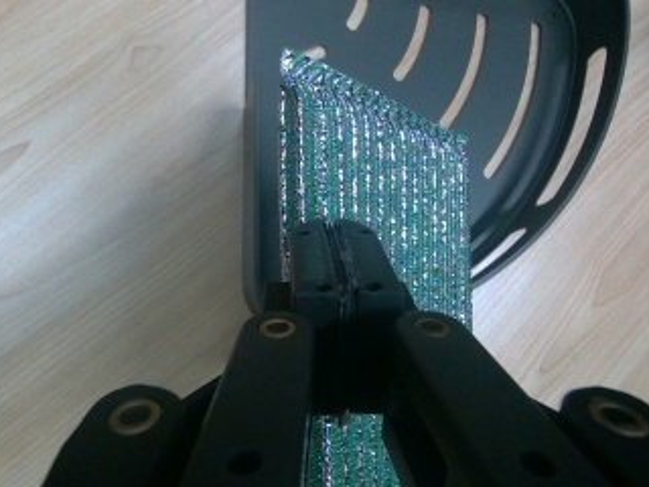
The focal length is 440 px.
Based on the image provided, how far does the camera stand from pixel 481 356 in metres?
0.069

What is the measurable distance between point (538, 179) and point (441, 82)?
85mm

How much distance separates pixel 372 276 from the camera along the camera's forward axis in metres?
0.088

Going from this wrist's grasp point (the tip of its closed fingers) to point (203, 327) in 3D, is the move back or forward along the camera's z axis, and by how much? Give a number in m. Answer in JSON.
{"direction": "forward", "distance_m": 0.105}

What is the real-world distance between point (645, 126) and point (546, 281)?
5.51 inches

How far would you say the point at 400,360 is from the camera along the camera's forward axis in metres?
0.074

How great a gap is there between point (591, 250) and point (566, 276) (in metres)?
0.026

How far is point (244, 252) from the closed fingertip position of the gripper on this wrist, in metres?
0.120

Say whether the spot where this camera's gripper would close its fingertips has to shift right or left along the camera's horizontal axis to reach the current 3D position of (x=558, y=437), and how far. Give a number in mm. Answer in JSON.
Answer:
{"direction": "right", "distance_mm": 27}

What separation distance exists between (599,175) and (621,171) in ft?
0.062

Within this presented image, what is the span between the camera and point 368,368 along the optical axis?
0.278 ft

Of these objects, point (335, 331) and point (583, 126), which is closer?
point (335, 331)

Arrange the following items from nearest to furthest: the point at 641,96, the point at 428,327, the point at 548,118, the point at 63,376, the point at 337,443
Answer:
the point at 428,327
the point at 337,443
the point at 63,376
the point at 548,118
the point at 641,96

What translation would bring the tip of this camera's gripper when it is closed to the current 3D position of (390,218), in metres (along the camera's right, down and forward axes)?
(0.024, -0.011, 0.054)

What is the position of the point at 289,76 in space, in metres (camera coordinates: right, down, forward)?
(-0.011, -0.052, 0.136)

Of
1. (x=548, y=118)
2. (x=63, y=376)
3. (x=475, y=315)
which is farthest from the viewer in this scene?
(x=548, y=118)

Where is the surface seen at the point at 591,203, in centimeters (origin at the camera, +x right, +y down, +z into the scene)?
(17.2, -2.6, 29.9)

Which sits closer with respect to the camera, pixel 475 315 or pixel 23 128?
pixel 23 128

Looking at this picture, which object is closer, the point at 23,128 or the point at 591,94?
the point at 23,128

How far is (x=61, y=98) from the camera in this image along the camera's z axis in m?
0.210

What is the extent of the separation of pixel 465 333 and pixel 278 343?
31 millimetres

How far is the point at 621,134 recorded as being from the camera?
314mm

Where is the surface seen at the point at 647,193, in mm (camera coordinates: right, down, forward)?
(217, -34, 314)

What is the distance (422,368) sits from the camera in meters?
0.066

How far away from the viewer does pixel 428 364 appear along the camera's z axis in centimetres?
6.6

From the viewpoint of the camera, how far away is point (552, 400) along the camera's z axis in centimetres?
27.2
